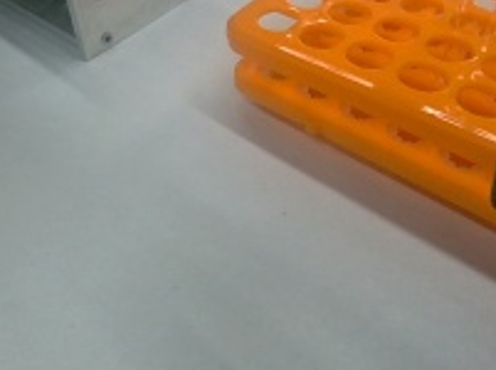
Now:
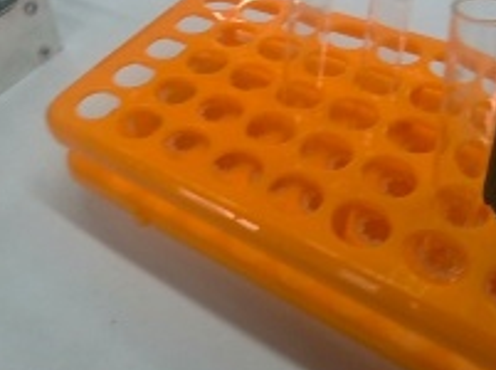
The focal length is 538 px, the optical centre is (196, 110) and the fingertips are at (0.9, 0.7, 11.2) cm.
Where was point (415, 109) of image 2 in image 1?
out of view
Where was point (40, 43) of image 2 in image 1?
out of view
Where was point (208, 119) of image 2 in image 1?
[386, 37]
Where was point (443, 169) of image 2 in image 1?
out of view
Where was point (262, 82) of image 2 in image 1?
[433, 11]
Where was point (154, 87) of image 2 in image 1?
[328, 9]
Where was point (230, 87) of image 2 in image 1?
[403, 13]
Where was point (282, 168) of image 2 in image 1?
[464, 81]
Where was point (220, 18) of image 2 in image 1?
out of view
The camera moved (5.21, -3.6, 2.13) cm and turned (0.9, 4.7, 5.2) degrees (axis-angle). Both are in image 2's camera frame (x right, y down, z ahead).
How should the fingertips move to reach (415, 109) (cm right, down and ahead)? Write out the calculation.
Match in image 1: out of view, so can't triangulate
Estimated depth ≈ 19.7 cm
Right of the camera = (x - centre x) · depth / focal length = (415 - 196) · 19.7 / 538 = 8.0 cm
Down from the camera = (y - centre y) · depth / focal length = (109 - 110) · 19.7 / 538 = 0.0 cm
From the fingertips = (right, down, depth) - fingertips = (8.0, 0.0, 19.7) - (0.9, 0.7, 11.2) = (7.1, -0.7, 8.5) cm
Would the fingertips close on that exact spot? no
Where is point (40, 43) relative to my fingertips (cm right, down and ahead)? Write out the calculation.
Match in image 1: out of view, so can't triangulate
Estimated depth ≈ 31.9 cm
Right of the camera = (x - centre x) · depth / focal length = (40 - 196) · 31.9 / 538 = -9.2 cm
Down from the camera = (y - centre y) · depth / focal length = (43 - 110) · 31.9 / 538 = -4.0 cm
From the fingertips = (right, down, depth) - fingertips = (-9.2, -4.0, 31.9) - (0.9, 0.7, 11.2) = (-10.1, -4.7, 20.7) cm
Would the fingertips close on that exact spot? no
